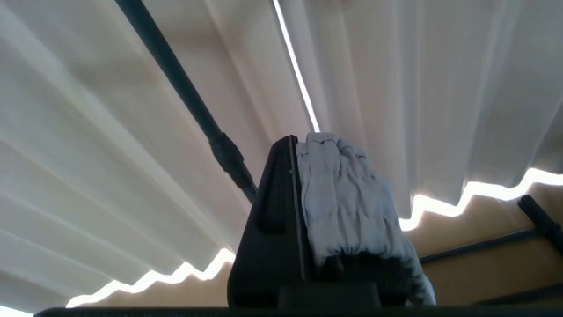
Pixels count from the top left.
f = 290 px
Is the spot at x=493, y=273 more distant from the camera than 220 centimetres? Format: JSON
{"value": false}
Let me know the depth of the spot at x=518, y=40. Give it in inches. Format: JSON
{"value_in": 25.1}
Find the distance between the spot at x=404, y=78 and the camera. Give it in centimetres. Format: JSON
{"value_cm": 66.1}
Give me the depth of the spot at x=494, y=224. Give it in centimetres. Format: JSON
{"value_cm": 101.7}
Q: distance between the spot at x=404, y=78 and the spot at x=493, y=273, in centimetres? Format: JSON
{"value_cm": 73.9}
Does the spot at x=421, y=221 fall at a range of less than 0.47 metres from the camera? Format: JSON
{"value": false}
